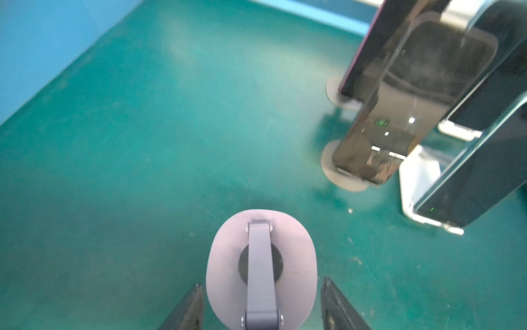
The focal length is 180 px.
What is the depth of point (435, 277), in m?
0.235
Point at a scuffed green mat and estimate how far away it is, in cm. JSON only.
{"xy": [143, 143], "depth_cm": 26.0}
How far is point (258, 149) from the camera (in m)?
0.280
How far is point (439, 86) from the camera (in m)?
0.160
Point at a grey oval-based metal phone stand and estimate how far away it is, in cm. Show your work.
Position in the image: (228, 257)
Endpoints: (207, 269), (317, 269)
Size in pixels = 317 - 207 = 110 px
True size ~ 7.6 cm
Distance = focal length * true size / size in pixels = 180 * 7.6 / 110 = 12.4 cm
